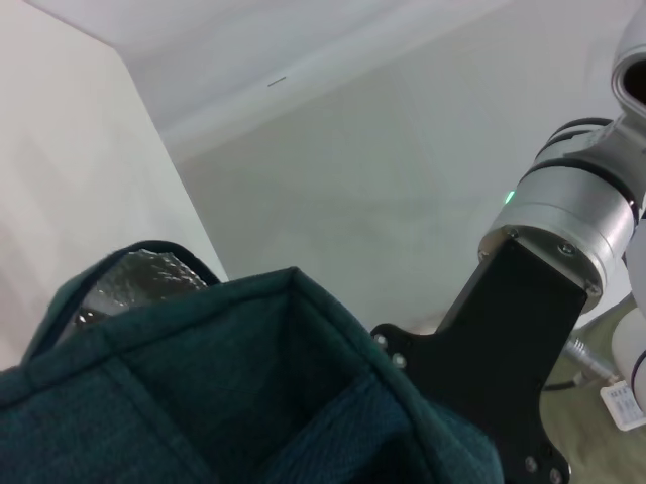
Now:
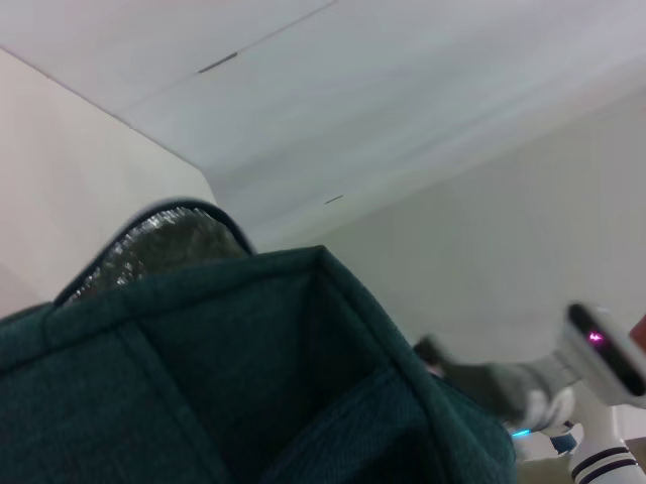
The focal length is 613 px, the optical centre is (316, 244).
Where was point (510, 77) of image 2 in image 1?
out of view
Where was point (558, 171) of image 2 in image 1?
[513, 49]
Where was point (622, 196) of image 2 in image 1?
[575, 74]
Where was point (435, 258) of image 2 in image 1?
[385, 144]
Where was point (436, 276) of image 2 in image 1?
[386, 163]
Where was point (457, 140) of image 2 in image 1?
[407, 14]
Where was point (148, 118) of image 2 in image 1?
out of view
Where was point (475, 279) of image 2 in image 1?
[425, 165]
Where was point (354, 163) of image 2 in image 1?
[294, 41]
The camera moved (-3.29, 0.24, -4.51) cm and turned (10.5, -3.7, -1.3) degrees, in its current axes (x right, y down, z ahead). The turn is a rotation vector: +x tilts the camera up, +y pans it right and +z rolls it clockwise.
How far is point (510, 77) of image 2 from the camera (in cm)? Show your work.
Match in image 1: out of view, so can't triangulate
Depth ≈ 100.7 cm
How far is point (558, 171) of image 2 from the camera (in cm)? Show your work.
Match in image 1: (513, 49)
Lens distortion: small
Corrected for the turn = (513, 49) rotated by (-10.5, 3.7, 1.3) degrees = (552, 169)
Shift in x = 552 - 558 = -6 px, too small to triangulate
Depth ≈ 156.6 cm
